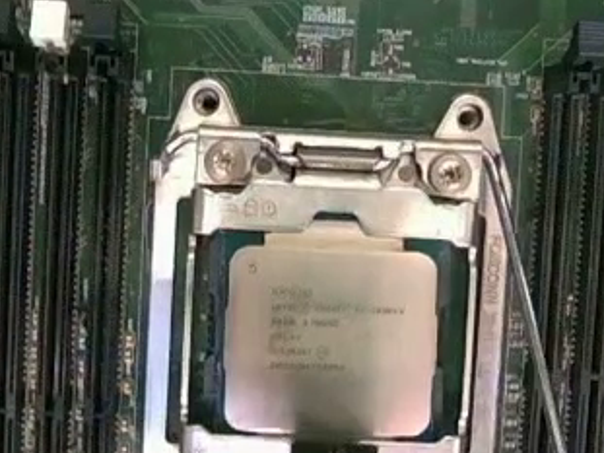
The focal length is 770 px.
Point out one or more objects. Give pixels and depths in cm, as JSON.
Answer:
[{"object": "cpu", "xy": [331, 339], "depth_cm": 16.0}, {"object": "cover", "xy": [171, 308], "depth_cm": 16.5}]

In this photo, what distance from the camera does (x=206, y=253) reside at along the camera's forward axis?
16.2cm

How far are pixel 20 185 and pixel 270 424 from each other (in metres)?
0.072

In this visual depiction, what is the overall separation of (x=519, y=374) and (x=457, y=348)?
0.015 meters

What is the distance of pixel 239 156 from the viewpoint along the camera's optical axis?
0.157 m

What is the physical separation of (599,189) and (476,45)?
0.132 feet

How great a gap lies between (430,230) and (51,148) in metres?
0.081

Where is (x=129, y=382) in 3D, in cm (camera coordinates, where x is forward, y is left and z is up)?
(16.6, 3.7, -3.3)

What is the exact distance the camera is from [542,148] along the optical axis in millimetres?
164

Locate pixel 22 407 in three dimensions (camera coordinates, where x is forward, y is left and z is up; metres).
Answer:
(0.166, 0.060, -0.039)

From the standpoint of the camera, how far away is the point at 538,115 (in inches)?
6.50

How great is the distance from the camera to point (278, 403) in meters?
0.162

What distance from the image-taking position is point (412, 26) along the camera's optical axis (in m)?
0.162

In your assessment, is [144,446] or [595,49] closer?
[595,49]

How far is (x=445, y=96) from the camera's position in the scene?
0.164 m

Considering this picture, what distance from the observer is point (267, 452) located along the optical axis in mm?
163
